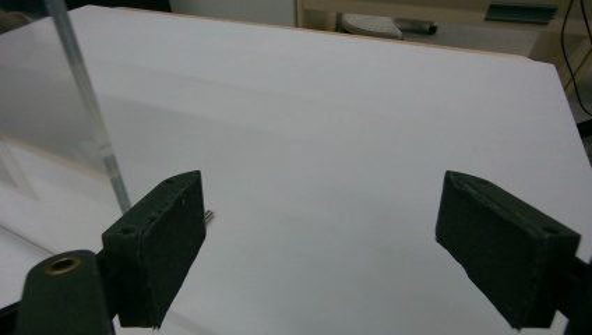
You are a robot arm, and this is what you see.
Q1. closer to camera: the spot at <41, 77> or the spot at <485, 20>?
(a) the spot at <41, 77> (b) the spot at <485, 20>
A1. a

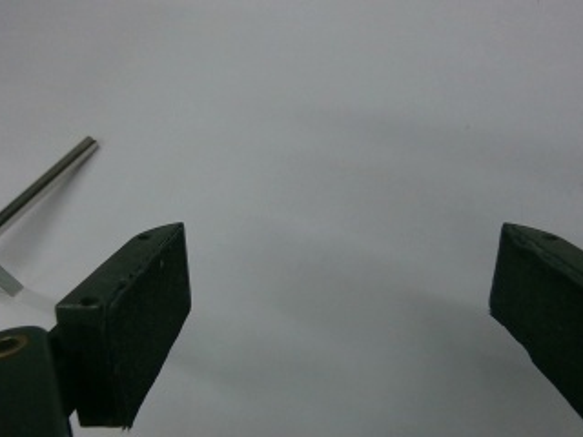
Q2. closer to camera: the spot at <469, 184> or the spot at <292, 111>?
(a) the spot at <292, 111> (b) the spot at <469, 184>
A2. b

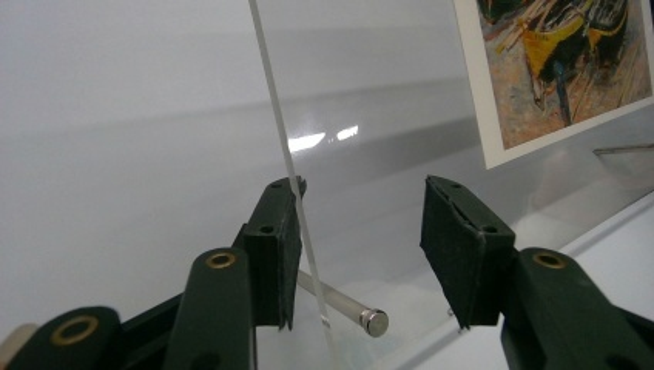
Q3. closer to camera: the spot at <556, 296> or the spot at <119, 213>?
(a) the spot at <119, 213> (b) the spot at <556, 296>
A3. b

